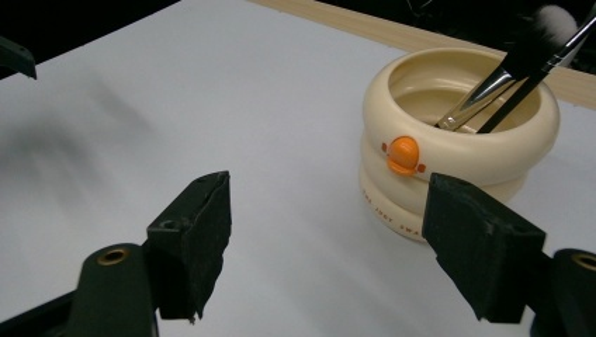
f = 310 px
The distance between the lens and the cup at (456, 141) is 14 centimeters.
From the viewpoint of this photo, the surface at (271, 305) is 20 centimeters away.
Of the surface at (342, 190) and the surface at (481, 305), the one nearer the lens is the surface at (481, 305).
